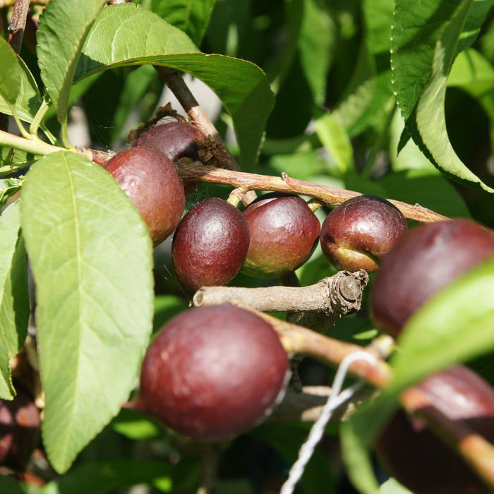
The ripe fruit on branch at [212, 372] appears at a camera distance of 23 centimetres.
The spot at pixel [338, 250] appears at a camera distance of 33 centimetres.
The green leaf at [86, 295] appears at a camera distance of 26 centimetres.
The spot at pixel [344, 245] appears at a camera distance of 32 centimetres.
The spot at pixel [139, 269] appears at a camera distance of 27 centimetres.
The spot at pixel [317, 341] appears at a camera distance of 25 centimetres.
